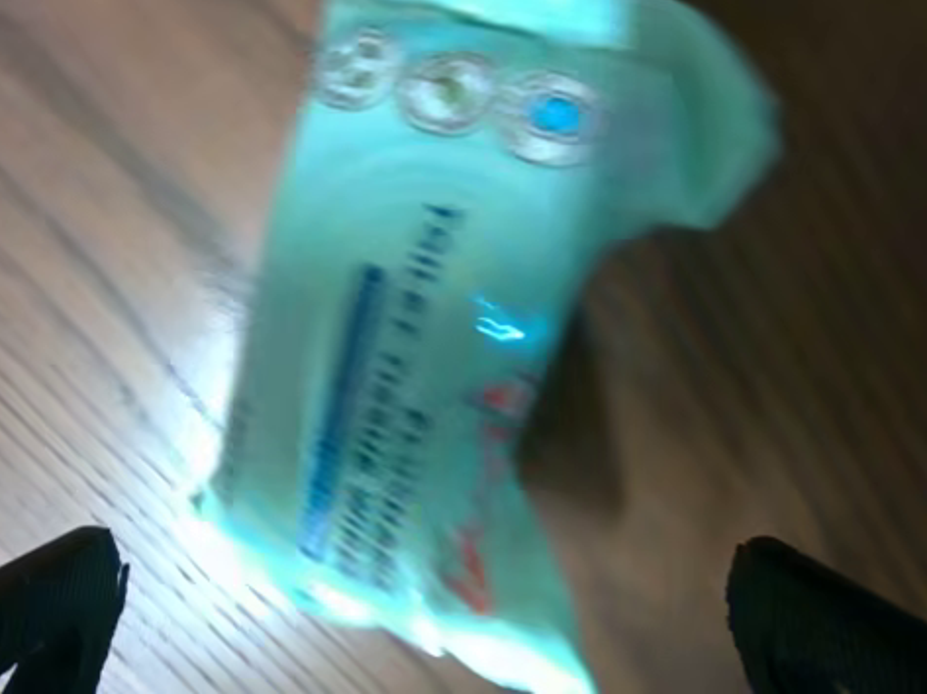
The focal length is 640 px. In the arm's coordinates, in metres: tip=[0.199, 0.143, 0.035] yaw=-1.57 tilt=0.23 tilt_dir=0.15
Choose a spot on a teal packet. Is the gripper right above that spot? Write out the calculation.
Teal packet: at (536, 122)
Spot straight below the gripper: (419, 567)
Gap right in the picture ≈ 0.014 m
Gap up in the picture ≈ 0.064 m
Picture right, in the arm's axes = (cos(yaw), sin(yaw)) = (cos(-1.57), sin(-1.57)) = (0.001, -1.000)
Picture up, in the arm's axes = (-sin(yaw), cos(yaw)) = (1.000, 0.001)
Move = gap right × picture right + gap up × picture up = 0.014 × (0.001, -1.000) + 0.064 × (1.000, 0.001) = (0.064, -0.014) m
New position = tip + move = (0.199, 0.143) + (0.064, -0.014) = (0.263, 0.129) m
Distance to move = √(0.064² + (-0.014)²) = 0.066 m
Lined up (within 0.02 m)? 0.066 ≥ 0.02, so no
